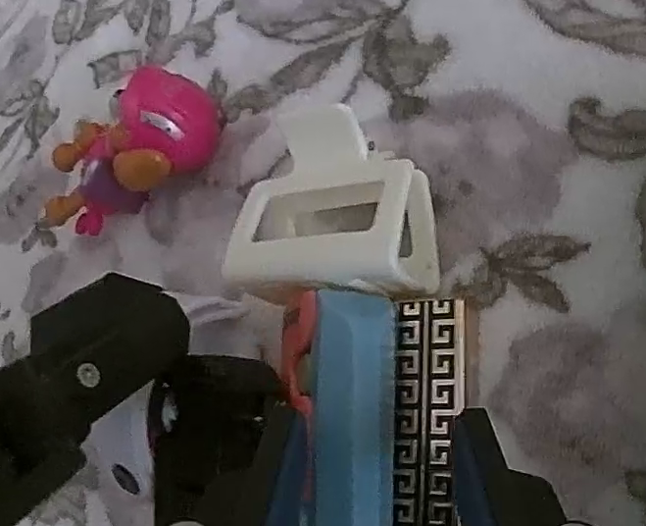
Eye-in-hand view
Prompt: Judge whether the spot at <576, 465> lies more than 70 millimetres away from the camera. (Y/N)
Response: Y

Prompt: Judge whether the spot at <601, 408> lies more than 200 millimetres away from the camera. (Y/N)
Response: N

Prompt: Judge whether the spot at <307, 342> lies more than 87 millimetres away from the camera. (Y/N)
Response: Y

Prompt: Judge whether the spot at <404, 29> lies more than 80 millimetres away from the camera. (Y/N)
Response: Y

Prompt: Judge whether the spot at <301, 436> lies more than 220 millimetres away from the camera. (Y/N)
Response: N

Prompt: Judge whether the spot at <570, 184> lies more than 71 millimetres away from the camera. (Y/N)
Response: Y

